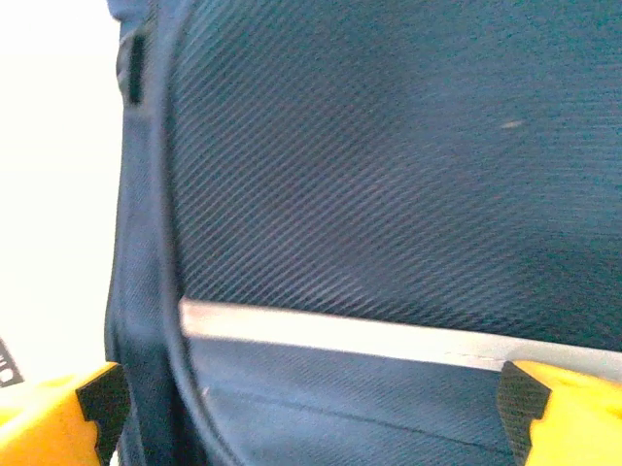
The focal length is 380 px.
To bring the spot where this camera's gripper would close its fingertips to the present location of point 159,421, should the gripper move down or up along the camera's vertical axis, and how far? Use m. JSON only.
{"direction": "down", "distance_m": 0.029}

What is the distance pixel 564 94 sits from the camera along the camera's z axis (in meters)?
0.08

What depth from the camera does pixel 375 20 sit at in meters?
0.09

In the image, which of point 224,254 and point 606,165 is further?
point 224,254

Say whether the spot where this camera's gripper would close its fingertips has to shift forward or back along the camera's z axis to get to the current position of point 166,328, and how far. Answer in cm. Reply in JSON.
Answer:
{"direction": "forward", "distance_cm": 2.8}

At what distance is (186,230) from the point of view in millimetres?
113

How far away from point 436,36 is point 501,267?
5.6cm

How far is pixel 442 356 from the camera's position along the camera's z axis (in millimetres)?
95

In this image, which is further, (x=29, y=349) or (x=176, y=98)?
(x=29, y=349)

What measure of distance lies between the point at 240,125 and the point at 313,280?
0.05 m

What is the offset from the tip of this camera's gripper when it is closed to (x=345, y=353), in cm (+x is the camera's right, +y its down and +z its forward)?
(0.9, -0.4, 1.1)

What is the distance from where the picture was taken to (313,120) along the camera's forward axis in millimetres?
98

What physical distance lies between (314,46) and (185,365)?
101 mm

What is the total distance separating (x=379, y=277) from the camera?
0.10 m

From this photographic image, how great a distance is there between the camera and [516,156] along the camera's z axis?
0.09 metres

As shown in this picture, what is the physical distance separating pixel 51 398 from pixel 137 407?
0.07 meters

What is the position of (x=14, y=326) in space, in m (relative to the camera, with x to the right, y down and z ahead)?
(-0.170, 0.051, 0.216)

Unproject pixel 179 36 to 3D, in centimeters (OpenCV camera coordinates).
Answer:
(-3.6, -5.5, 10.4)

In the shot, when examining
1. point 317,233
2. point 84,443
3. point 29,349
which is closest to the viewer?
point 84,443

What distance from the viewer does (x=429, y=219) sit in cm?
9.3

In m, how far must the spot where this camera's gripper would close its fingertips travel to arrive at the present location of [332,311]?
0.02

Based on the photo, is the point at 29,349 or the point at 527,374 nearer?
the point at 527,374

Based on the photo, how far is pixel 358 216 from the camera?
9.8 cm

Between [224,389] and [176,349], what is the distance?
0.02 metres

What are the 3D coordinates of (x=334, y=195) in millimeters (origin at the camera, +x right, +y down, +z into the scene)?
(6, -11, 99)

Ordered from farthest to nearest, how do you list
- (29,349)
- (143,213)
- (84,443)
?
(29,349) > (143,213) > (84,443)

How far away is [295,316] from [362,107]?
58 millimetres
